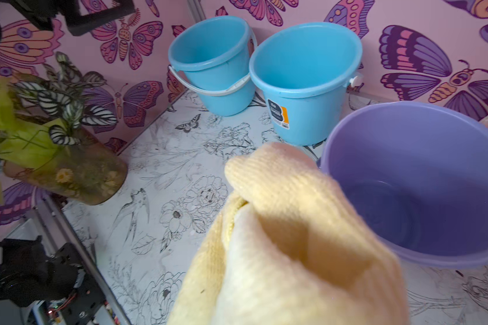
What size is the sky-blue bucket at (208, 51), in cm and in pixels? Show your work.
Physical span ≈ 19.6 cm
Opposite edges: (193, 90), (252, 31)
Span in pixels = √((252 - 193)² + (90 - 31)²) = 83 px
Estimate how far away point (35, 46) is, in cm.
46.7
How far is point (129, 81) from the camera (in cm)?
64.5
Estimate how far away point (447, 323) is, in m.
0.29
